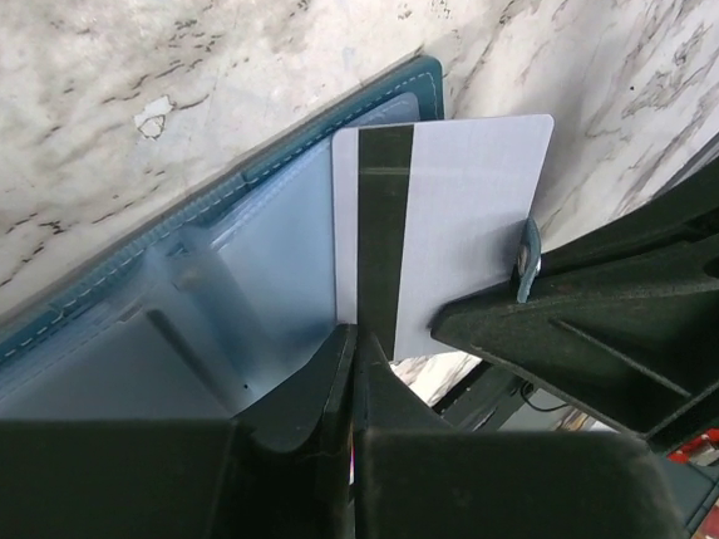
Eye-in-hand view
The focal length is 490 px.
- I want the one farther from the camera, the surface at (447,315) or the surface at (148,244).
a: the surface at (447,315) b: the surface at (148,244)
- a
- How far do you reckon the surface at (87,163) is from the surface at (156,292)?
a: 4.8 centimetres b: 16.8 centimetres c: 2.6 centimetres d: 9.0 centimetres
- c
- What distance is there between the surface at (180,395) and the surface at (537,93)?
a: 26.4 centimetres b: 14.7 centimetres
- b
